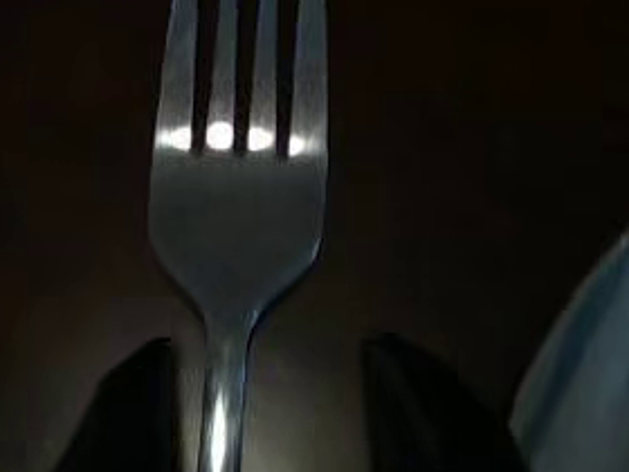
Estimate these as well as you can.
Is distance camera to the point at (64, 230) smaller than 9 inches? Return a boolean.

True

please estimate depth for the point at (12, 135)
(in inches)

Around 4.5 inches.

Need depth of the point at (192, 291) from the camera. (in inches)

About 4.2 inches.

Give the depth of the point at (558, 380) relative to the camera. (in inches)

4.6 inches.

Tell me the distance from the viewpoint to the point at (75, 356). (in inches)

I'd say 4.5 inches.

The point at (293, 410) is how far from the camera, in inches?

Estimated at 4.5 inches.

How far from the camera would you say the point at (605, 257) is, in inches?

That's 4.7 inches.

